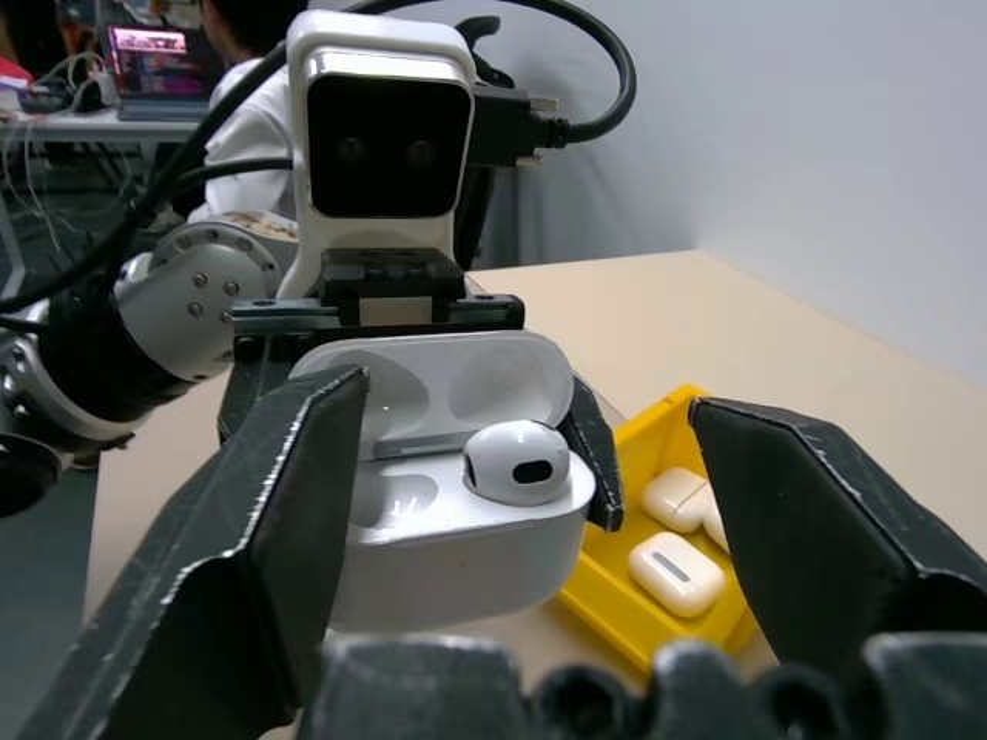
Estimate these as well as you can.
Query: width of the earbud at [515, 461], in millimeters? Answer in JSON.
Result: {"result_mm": 19}
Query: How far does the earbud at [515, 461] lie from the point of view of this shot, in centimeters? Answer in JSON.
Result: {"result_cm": 11}
